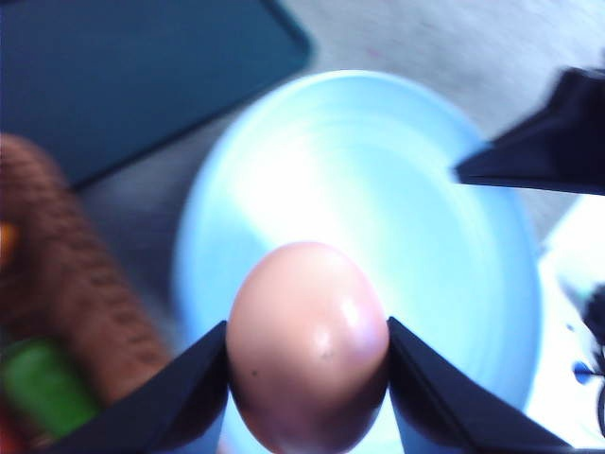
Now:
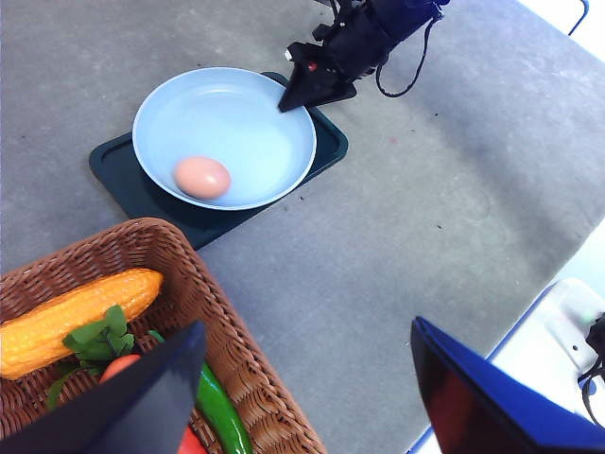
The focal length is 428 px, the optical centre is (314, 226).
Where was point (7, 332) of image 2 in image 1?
out of view
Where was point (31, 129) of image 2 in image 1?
out of view
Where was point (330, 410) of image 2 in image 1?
hidden
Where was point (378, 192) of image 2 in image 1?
hidden
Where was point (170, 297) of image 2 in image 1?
[27, 261]
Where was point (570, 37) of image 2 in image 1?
out of view
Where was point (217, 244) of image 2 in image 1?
[113, 178]
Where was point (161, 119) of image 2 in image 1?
out of view
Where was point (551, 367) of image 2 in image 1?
[545, 352]
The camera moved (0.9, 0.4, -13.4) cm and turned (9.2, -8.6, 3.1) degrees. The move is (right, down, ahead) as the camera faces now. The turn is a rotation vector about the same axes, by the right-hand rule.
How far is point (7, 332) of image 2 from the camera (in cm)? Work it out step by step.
Match in image 1: out of view, so can't triangulate
Depth ≈ 31.7 cm
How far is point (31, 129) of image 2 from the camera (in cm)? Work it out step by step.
Match in image 1: out of view, so can't triangulate
Depth ≈ 48.7 cm
